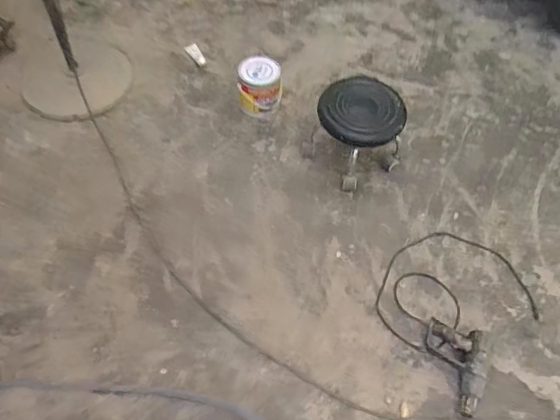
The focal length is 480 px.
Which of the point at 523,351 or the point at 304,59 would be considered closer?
the point at 523,351

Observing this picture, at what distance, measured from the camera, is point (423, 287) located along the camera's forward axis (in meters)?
1.45

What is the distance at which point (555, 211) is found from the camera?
1607 millimetres

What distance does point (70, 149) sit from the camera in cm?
166.8

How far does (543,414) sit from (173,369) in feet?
3.32

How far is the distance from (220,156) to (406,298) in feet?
2.62

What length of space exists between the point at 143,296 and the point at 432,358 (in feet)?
2.83

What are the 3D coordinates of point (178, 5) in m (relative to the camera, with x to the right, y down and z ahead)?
(-0.454, -0.914, 2.137)

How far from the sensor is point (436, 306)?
4.646 feet

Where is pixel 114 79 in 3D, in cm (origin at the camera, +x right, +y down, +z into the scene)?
(-64.0, -50.5, 183.8)

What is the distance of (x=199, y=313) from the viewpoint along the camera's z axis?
1453 millimetres

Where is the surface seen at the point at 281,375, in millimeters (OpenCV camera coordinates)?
(5, 477, 1375)

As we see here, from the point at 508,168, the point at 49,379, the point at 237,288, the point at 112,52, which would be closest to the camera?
the point at 49,379

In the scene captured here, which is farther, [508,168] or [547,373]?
[508,168]

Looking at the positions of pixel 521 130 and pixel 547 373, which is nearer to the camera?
pixel 547 373

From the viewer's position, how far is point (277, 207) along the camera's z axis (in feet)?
5.28

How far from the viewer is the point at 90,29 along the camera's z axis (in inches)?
76.26

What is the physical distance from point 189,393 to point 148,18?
5.142 ft

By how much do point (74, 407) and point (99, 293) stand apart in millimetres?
314

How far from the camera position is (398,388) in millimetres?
1309

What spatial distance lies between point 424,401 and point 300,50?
54.61 inches

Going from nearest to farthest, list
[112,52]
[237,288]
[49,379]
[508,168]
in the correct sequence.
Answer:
[49,379]
[237,288]
[508,168]
[112,52]

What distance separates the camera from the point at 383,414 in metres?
1.27
